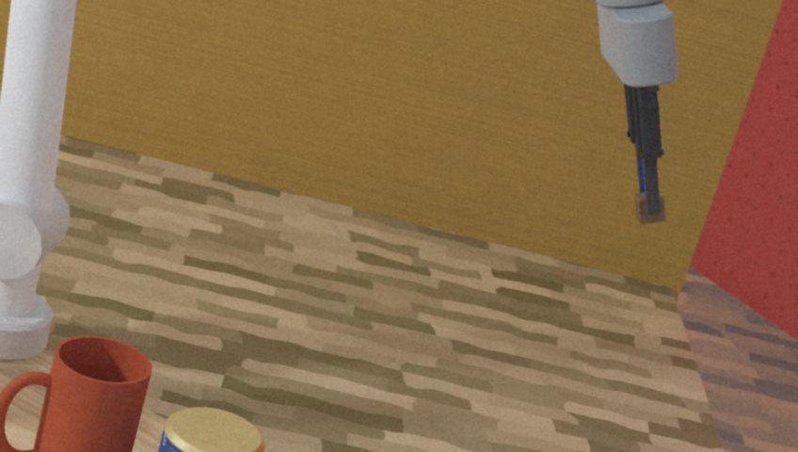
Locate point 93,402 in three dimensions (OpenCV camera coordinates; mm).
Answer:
(-222, 128, 1378)

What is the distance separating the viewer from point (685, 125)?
2103 millimetres

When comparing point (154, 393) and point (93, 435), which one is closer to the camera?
point (93, 435)

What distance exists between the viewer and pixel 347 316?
73.50 inches

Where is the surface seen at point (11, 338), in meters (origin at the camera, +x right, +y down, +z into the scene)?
(-0.324, 0.094, 1.589)

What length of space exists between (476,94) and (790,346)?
2.281 meters

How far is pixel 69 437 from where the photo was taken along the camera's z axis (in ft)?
4.561

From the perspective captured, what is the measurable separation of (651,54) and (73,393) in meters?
0.489

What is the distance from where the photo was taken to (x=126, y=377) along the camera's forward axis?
1.441 meters

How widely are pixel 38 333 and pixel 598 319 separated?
0.670 metres

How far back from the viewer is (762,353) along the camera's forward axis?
4112mm

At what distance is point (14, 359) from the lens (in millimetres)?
1600

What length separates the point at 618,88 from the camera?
2087 millimetres

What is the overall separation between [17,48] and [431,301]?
0.596 m

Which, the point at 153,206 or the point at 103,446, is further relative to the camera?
the point at 153,206

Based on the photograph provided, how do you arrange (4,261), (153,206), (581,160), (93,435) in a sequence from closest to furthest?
(93,435), (4,261), (153,206), (581,160)

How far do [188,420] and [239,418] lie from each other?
41 mm

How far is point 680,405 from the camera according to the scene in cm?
188.3

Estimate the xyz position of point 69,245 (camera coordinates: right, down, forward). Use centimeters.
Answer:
(-32.1, 1.9, 184.8)

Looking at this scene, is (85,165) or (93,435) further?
(85,165)

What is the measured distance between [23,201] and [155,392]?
0.201 meters

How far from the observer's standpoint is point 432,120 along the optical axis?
2102 millimetres

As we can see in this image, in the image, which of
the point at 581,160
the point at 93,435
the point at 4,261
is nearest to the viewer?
the point at 93,435
